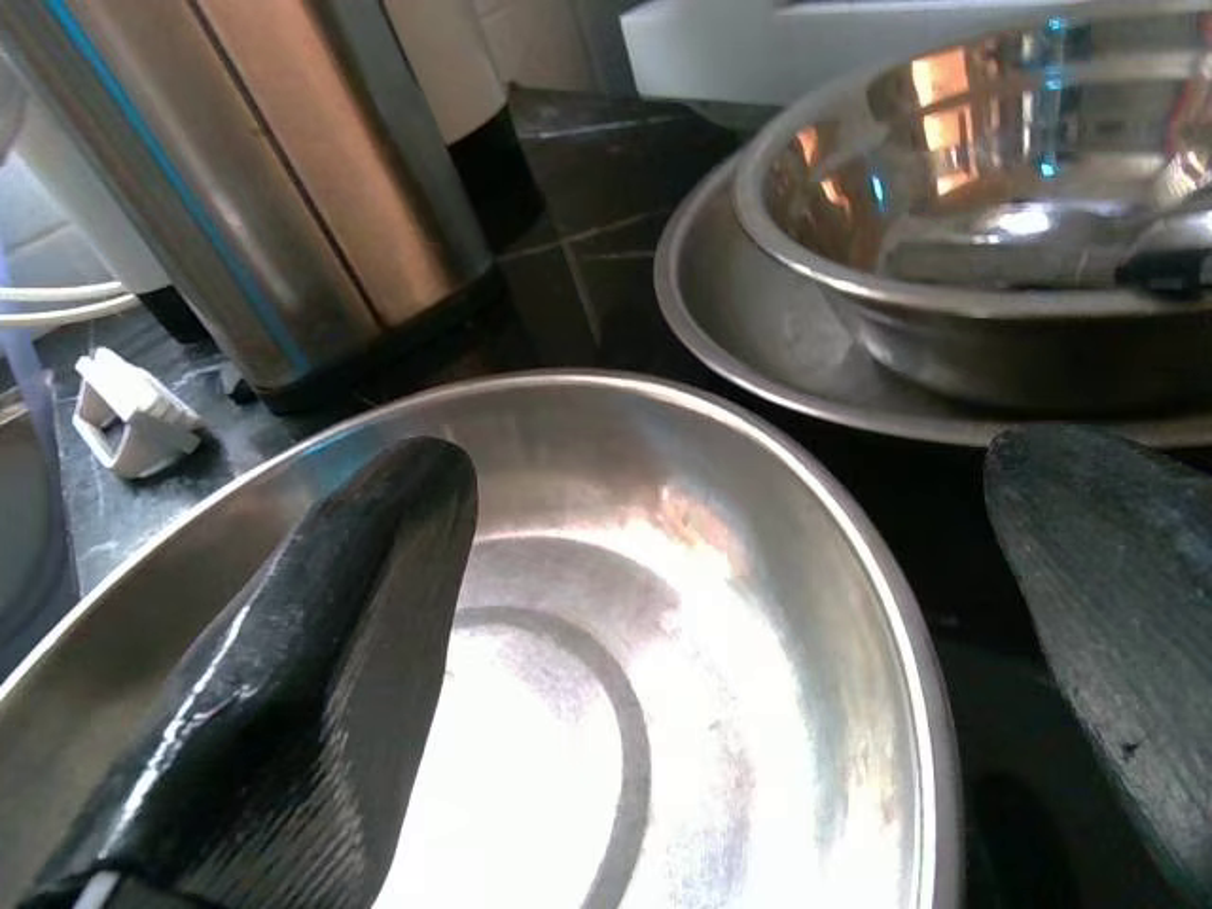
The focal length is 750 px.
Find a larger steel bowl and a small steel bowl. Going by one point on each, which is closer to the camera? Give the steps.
Larger steel bowl: at (692, 711), depth ≈ 14.2 cm
Small steel bowl: at (981, 156), depth ≈ 20.1 cm
Comparison: 14.2 < 20.1
Closer: larger steel bowl
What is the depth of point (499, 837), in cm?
13.5
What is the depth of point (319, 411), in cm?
27.2
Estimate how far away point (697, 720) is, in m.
0.14
